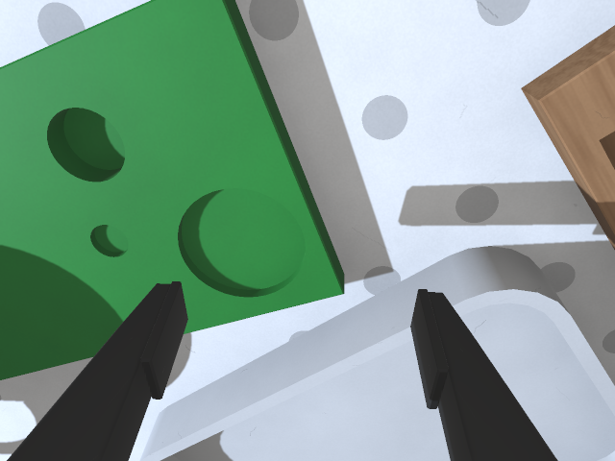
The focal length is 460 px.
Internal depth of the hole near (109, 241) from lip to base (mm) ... 3 mm
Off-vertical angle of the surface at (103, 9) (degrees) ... 90°
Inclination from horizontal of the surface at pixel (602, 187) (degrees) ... 0°
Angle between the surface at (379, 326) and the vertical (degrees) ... 0°
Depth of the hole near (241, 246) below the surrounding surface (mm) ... 4 mm
